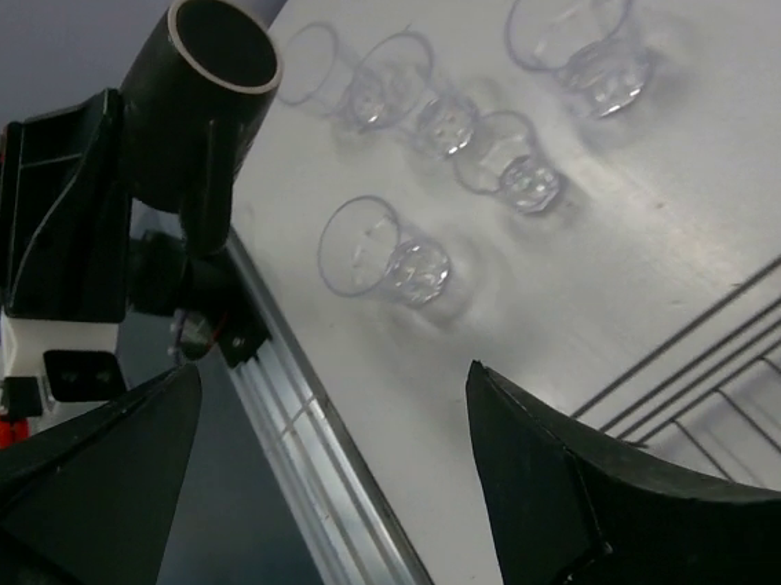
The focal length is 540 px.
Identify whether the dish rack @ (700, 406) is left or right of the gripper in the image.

right

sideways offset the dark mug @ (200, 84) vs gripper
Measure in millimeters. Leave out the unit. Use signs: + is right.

-53

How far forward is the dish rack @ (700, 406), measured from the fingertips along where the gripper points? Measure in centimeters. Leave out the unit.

9.2

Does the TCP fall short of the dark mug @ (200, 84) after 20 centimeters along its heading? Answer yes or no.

no

